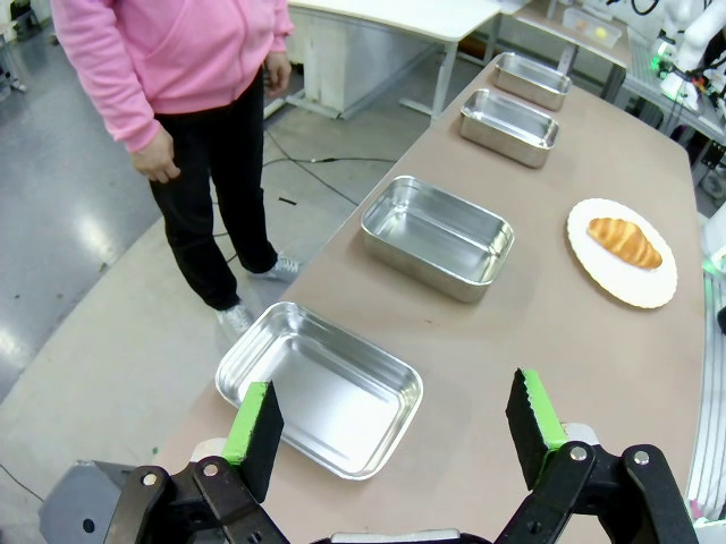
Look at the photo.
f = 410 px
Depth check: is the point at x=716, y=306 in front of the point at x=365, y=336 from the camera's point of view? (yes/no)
no

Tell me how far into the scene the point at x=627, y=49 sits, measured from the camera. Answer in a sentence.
In camera coordinates, the point at x=627, y=49 has a depth of 1.40 meters.

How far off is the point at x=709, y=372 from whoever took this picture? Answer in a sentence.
Looking through the camera, the point at x=709, y=372 is about 0.64 meters away.

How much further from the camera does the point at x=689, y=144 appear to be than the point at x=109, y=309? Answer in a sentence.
With the point at x=109, y=309 set to zero depth, the point at x=689, y=144 sits at 0.27 meters.

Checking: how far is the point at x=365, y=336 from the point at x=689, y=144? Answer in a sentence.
The straight-line distance between the point at x=365, y=336 and the point at x=689, y=144 is 2.27 meters.

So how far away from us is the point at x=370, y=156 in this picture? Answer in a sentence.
As far as I can tell, the point at x=370, y=156 is 2.06 meters from the camera.

